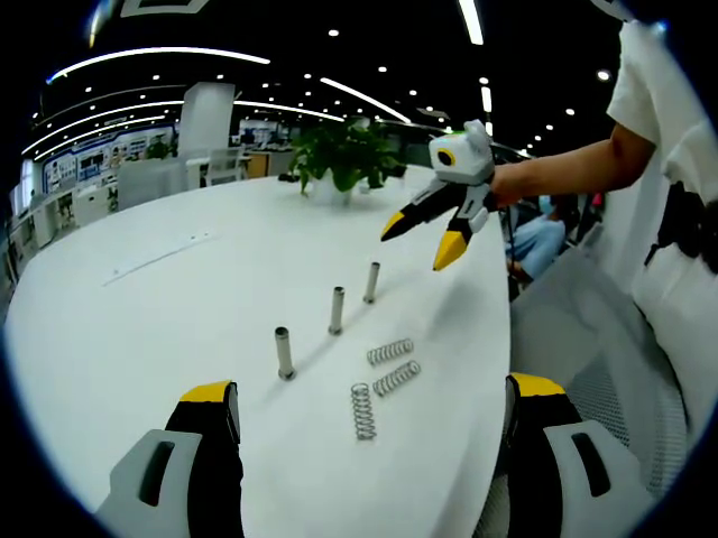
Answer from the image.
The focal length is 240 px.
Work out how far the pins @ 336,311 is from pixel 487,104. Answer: It's about 218.5 in.
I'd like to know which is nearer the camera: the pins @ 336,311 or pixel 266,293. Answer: The pins @ 336,311 is closer.
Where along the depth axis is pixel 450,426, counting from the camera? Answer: The depth is 7.0 in.
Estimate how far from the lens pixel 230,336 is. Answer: I'd say 9.0 in.
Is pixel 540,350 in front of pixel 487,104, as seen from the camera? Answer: Yes.
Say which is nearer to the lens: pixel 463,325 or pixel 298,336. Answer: Pixel 298,336.
